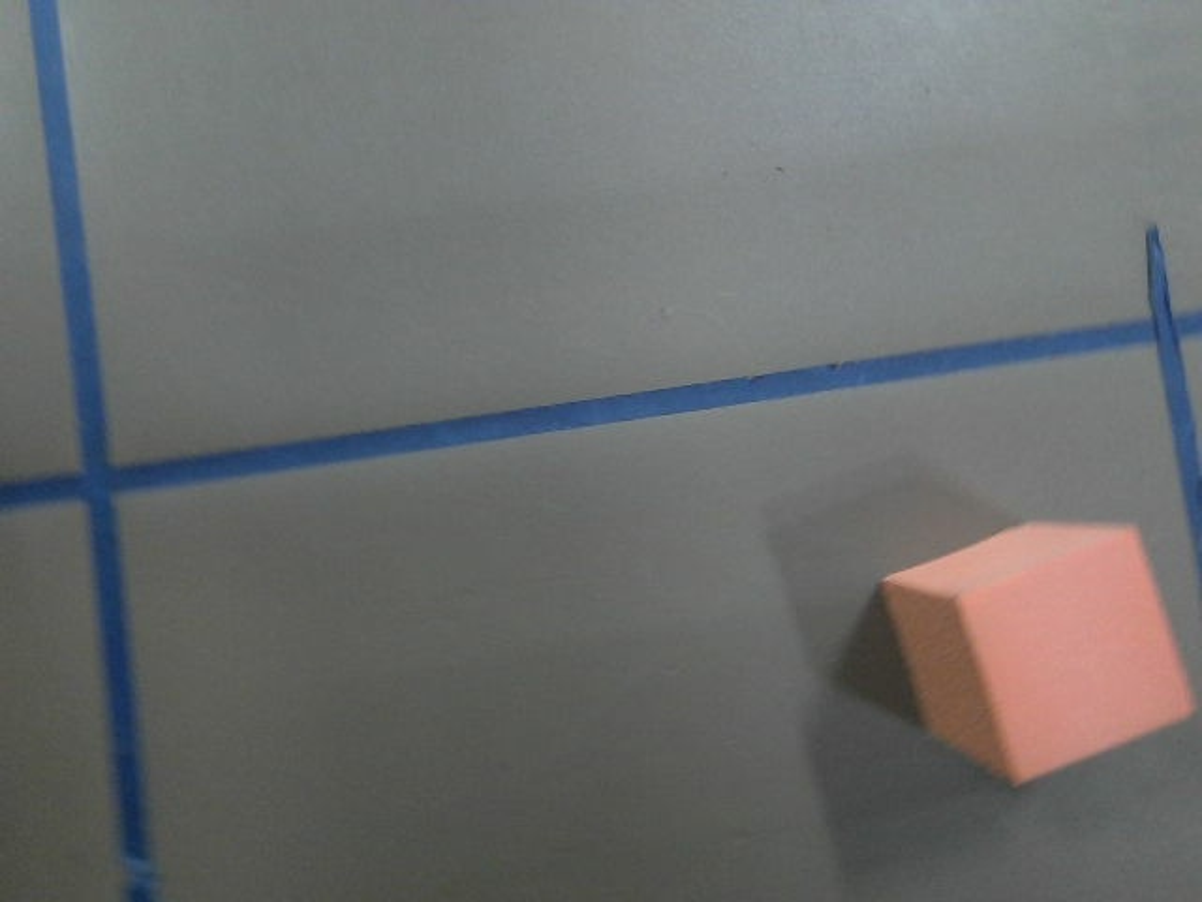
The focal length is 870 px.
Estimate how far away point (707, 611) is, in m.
0.318
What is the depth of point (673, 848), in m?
0.311
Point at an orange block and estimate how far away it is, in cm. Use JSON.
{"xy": [1045, 647], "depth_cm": 26.6}
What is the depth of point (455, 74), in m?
0.323
